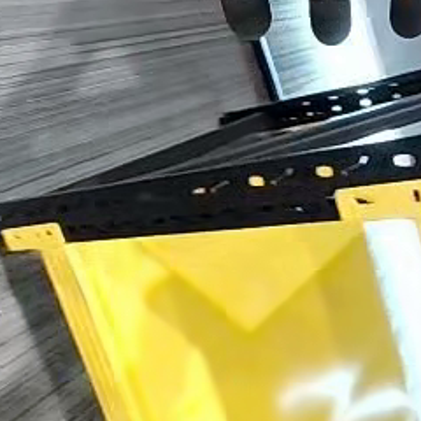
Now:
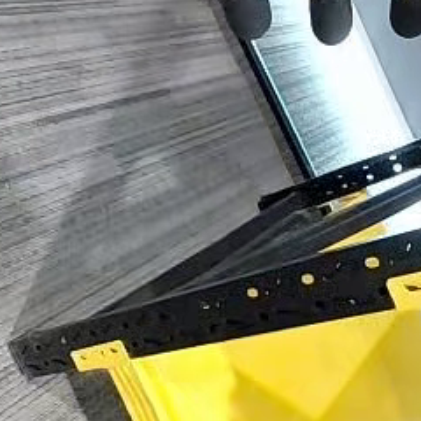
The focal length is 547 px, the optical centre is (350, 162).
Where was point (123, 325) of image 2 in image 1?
[62, 208]
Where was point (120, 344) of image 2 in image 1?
[56, 227]
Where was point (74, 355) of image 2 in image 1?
[6, 233]
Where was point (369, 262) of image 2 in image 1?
[321, 170]
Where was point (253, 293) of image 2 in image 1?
[200, 191]
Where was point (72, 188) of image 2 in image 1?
[23, 68]
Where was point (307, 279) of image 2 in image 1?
[256, 182]
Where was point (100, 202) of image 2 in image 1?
[52, 88]
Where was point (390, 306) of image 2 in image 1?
[336, 217]
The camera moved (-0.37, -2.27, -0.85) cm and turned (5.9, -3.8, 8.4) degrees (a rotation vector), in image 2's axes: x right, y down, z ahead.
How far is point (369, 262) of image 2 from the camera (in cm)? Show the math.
Same point in image 1: (321, 170)
Lens distortion: small
With the camera's turn undone = (321, 170) rotated by (-5.9, 3.8, -8.4) degrees = (363, 228)
Disparity in y = 228 − 262 = -34 px
Pixels from centre = 228 − 162 = 66 px
Depth = (focal length × move down − pixels from centre × move ahead) / disparity = (547 × (-2.27) − 66 × (-0.85)) / (-34) = (-1241.69 − (-56.1)) / (-34) = -1185.59 / (-34) = 34.9 cm
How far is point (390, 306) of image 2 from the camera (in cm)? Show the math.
Same point in image 1: (336, 217)
Lens distortion: small
With the camera's turn undone = (336, 217) rotated by (-5.9, 3.8, -8.4) degrees = (385, 273)
Disparity in y = 273 − 306 = -33 px
Pixels from centre = 273 − 162 = 111 px
Depth = (focal length × move down − pixels from centre × move ahead) / disparity = (547 × (-2.27) − 111 × (-0.85)) / (-33) = (-1241.69 − (-94.35)) / (-33) = -1147.34 / (-33) = 34.8 cm
